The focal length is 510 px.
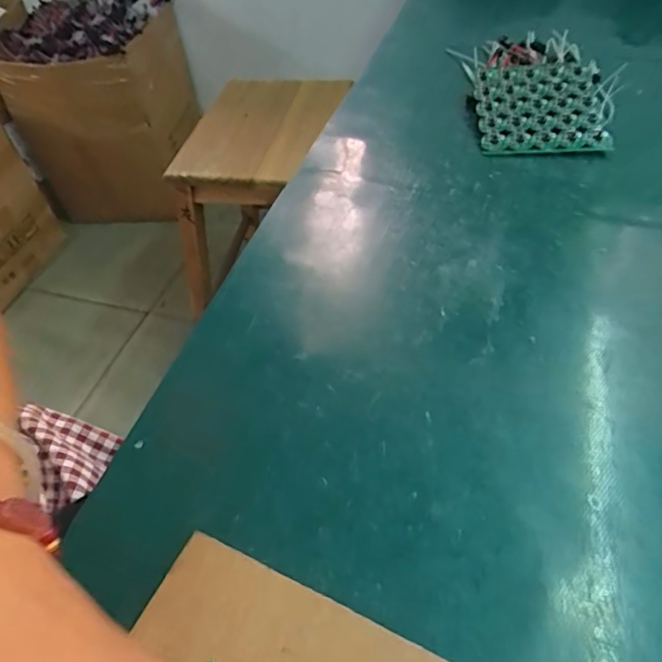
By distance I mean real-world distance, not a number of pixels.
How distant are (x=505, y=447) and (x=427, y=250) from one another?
0.521ft

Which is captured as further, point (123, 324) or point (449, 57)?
point (123, 324)

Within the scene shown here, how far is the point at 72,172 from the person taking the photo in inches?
57.59

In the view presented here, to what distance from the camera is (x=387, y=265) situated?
0.361 m

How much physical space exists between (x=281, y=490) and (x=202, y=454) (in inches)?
1.81

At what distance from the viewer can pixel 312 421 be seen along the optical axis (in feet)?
0.934

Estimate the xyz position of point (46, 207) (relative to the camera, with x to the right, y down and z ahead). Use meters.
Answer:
(-0.782, -0.340, 1.413)

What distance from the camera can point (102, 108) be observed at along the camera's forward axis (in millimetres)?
1280

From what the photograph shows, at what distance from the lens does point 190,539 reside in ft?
0.782

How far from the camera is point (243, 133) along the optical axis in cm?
93.4

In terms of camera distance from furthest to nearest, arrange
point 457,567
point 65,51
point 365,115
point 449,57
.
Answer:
point 65,51
point 449,57
point 365,115
point 457,567

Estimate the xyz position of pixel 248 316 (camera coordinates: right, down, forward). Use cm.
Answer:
(-5.3, -0.9, 33.4)

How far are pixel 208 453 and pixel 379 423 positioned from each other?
9.3 centimetres

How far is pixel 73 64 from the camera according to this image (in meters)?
1.235

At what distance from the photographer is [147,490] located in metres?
0.257

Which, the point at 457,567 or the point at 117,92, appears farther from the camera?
the point at 117,92

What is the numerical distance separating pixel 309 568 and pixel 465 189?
0.308 meters

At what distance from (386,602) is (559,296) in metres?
0.219

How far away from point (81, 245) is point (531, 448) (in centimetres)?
155.0

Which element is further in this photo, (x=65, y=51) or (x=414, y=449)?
(x=65, y=51)

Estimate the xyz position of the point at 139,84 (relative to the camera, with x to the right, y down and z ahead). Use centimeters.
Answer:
(-48.0, -61.9, 129.1)

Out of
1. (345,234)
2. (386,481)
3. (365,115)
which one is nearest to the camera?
(386,481)

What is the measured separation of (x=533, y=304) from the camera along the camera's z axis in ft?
1.097
